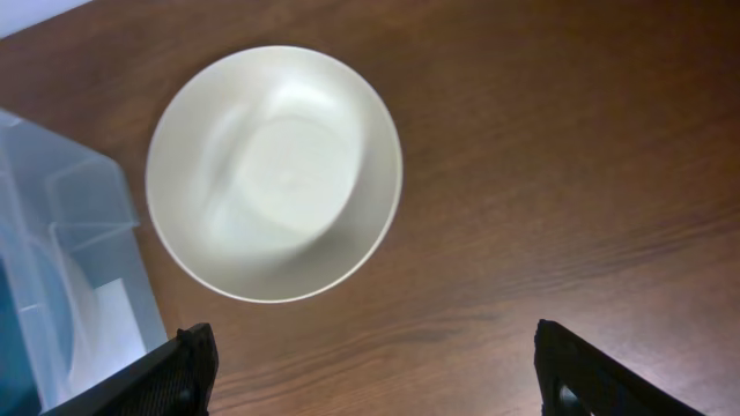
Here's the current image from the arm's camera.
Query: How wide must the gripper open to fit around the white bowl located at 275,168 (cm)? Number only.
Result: 20.2
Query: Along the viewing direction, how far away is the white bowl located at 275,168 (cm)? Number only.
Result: 34.2
